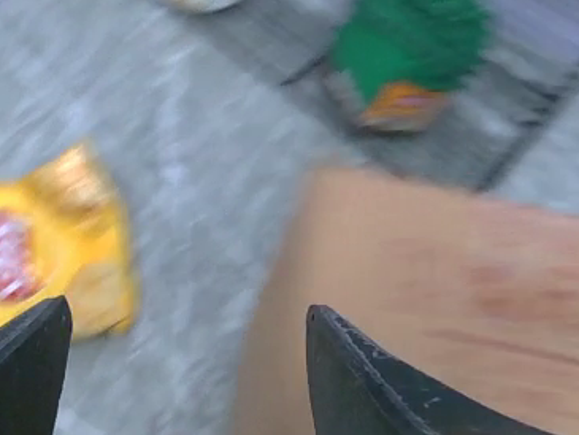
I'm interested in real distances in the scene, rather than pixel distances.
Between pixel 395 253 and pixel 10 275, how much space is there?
32.9 cm

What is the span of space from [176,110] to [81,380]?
0.275 metres

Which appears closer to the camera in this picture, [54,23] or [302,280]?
[302,280]

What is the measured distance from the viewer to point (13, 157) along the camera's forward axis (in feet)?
1.781

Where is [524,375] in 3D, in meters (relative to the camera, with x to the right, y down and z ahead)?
(0.086, 0.059, 0.239)

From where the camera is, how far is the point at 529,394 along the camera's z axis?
0.772 feet

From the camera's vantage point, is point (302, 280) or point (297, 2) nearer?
point (302, 280)

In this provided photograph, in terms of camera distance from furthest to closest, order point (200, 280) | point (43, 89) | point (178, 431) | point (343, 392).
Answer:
point (43, 89) > point (200, 280) > point (178, 431) > point (343, 392)

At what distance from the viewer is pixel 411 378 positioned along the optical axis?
9.9cm

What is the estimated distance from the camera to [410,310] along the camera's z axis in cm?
24.3

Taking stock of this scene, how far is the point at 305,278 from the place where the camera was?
0.242m

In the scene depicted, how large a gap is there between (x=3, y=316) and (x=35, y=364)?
368mm

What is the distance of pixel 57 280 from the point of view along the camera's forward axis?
1.534 feet

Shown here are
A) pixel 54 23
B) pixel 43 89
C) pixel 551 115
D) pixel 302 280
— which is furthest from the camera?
pixel 551 115

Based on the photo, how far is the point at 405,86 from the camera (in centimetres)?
54.5

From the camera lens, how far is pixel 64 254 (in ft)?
1.590

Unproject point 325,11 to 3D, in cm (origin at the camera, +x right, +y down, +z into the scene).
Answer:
(3.8, -22.4, 69.6)

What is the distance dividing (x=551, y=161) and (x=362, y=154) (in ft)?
0.633

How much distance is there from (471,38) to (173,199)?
0.282m

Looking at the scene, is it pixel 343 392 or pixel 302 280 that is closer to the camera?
pixel 343 392

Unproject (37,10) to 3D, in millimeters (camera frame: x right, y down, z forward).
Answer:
(-267, -220, 636)

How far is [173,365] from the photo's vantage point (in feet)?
1.567

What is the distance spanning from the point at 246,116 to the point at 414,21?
0.581 ft
